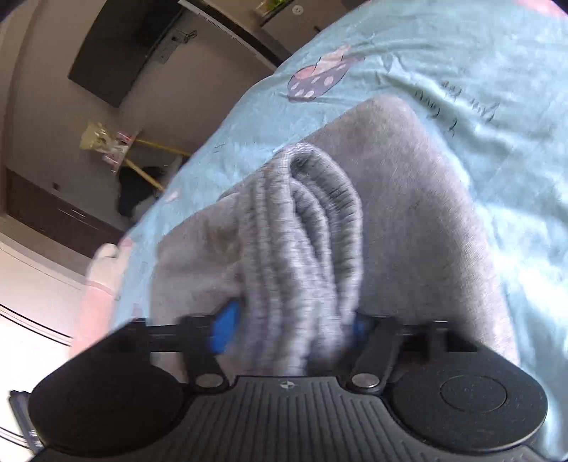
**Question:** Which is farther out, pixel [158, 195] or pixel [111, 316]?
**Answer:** pixel [158, 195]

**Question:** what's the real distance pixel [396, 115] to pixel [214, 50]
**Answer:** 176 cm

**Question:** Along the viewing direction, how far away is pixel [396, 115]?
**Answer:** 16 cm

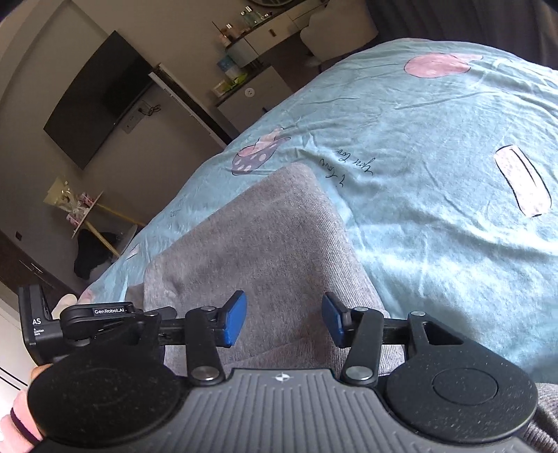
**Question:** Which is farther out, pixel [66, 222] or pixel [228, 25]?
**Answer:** pixel [66, 222]

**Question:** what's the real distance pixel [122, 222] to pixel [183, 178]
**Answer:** 68 cm

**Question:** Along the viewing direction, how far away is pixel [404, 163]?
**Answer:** 24 cm

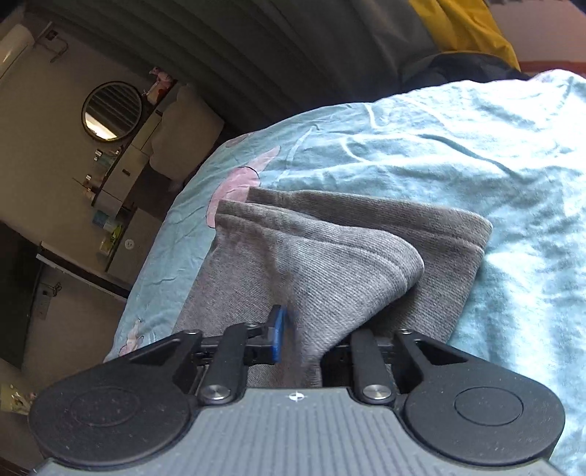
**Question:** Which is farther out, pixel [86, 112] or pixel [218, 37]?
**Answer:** pixel [86, 112]

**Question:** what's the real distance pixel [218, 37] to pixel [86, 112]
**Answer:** 105 cm

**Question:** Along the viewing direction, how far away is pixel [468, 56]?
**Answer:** 47 cm

